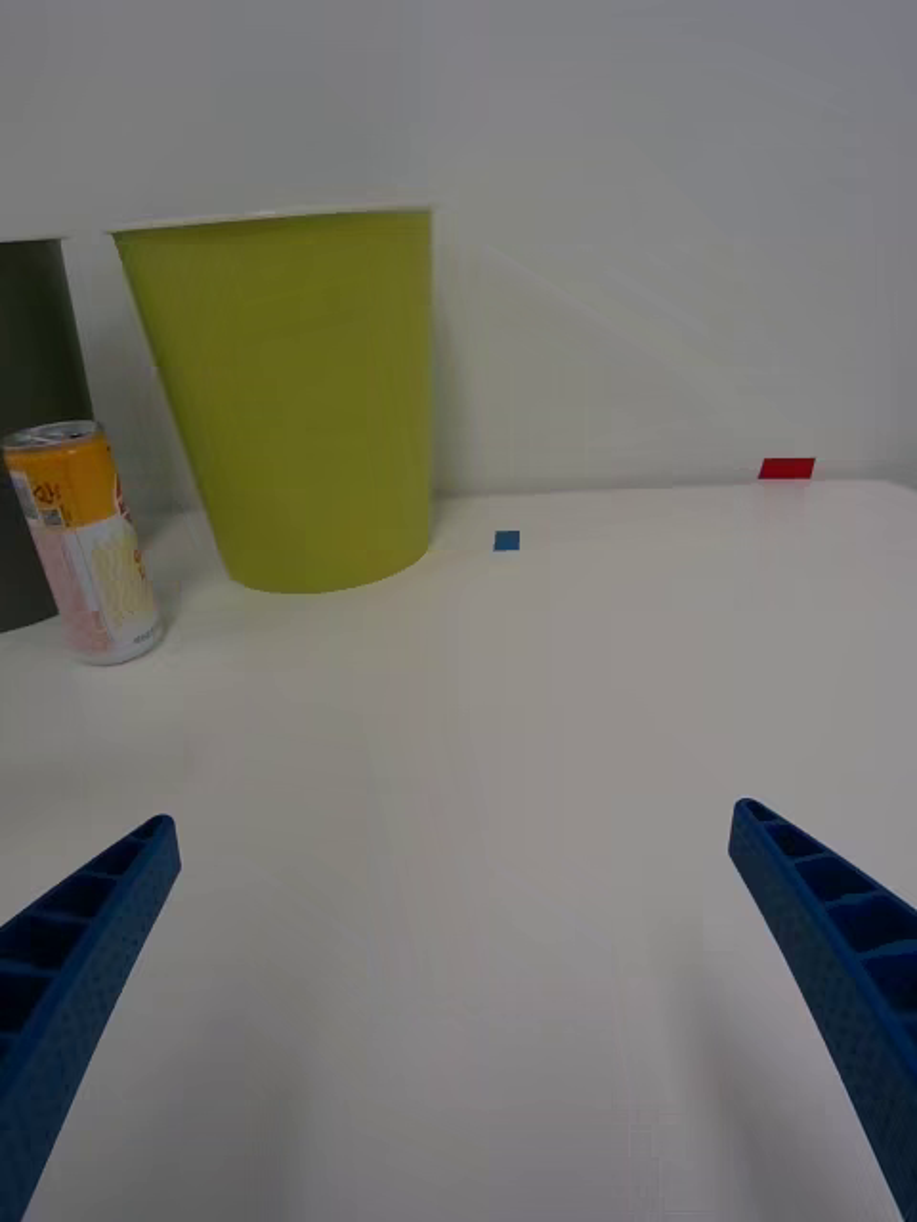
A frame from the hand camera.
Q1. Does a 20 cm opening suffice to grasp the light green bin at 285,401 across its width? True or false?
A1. true

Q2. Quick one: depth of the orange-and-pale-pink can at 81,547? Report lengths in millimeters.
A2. 409 mm

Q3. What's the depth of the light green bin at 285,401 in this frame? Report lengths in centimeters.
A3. 44.1 cm

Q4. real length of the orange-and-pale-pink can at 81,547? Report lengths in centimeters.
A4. 14.0 cm

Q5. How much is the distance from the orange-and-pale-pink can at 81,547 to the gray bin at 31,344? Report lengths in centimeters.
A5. 13.7 cm

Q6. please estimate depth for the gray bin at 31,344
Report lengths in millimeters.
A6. 443 mm

